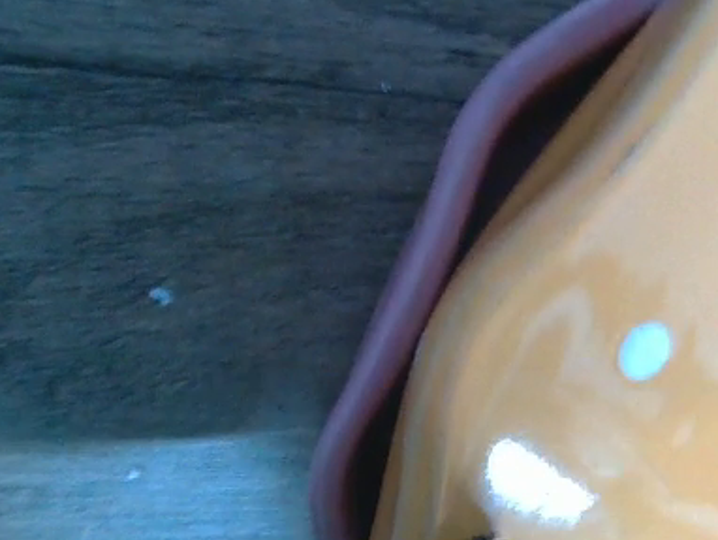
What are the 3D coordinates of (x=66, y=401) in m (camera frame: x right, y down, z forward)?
(-0.042, 0.019, 0.106)

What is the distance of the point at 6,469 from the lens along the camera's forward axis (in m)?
0.107

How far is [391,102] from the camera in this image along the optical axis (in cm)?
10.3

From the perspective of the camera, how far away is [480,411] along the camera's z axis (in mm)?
101

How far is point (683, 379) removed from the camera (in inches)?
4.32

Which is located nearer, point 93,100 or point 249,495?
point 93,100

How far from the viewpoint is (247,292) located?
0.107 m

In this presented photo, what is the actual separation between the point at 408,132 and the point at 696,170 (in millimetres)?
41

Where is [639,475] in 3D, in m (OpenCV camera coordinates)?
(0.044, 0.032, 0.111)

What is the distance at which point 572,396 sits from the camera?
10.5 centimetres

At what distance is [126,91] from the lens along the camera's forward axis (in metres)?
0.095

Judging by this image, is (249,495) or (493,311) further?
(249,495)

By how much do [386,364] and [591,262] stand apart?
0.034 metres

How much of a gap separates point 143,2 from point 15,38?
0.051ft

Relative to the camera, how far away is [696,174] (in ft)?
0.339

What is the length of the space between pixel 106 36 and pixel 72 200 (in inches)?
0.83

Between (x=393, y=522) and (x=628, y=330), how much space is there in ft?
0.144

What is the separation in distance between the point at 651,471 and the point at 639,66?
0.197 ft

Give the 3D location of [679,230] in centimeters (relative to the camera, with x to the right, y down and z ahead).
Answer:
(4.6, -0.6, 10.5)

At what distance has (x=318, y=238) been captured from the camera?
0.107 meters
